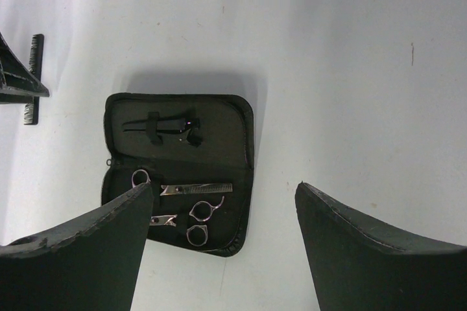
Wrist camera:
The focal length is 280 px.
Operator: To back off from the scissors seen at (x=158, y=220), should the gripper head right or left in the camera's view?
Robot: right
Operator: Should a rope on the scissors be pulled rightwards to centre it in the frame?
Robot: yes
